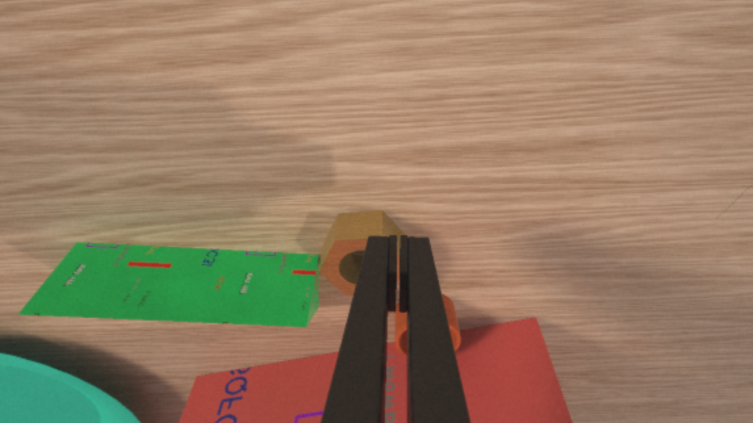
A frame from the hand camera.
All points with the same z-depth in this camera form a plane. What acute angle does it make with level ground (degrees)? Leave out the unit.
39
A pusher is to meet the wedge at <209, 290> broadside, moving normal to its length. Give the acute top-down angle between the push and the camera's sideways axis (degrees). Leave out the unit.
87
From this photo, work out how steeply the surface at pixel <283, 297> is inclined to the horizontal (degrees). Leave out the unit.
90
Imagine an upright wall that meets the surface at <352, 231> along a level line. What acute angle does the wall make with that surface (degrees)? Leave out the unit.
0
